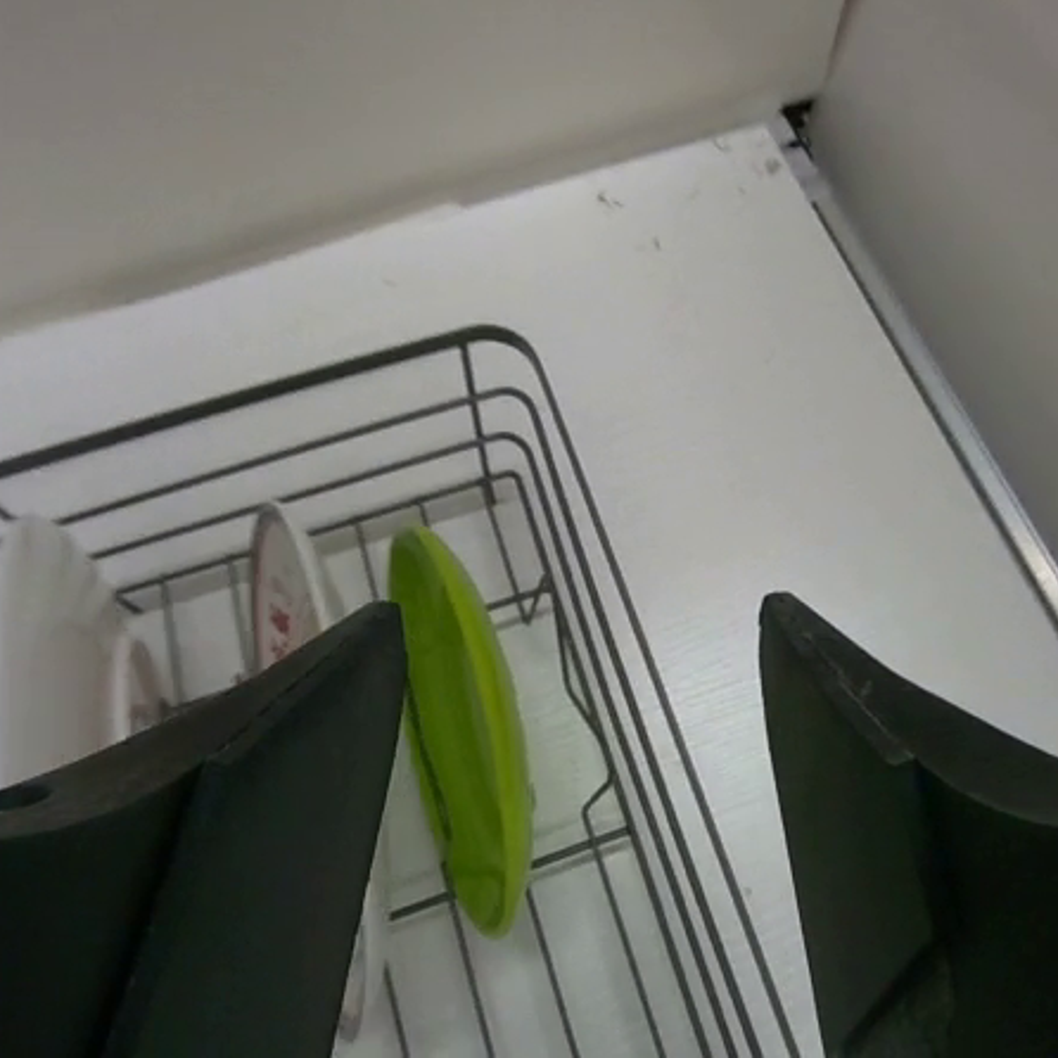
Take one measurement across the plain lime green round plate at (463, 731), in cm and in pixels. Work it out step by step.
True size ≈ 13.6 cm
Opposite edges: (419, 526), (508, 929)
Size in pixels = sqrt((508 - 419)^2 + (929 - 526)^2) = 413 px
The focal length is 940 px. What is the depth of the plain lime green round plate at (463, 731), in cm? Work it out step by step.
Distance from the camera = focal length * true size / size in pixels = 940 * 13.6 / 413 = 31.0 cm
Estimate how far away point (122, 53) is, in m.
0.397
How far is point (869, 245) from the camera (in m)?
0.549
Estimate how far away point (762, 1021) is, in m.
0.362
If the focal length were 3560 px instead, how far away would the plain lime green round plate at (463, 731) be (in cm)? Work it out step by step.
Distance from the camera = focal length * true size / size in pixels = 3560 * 13.6 / 413 = 117.2 cm
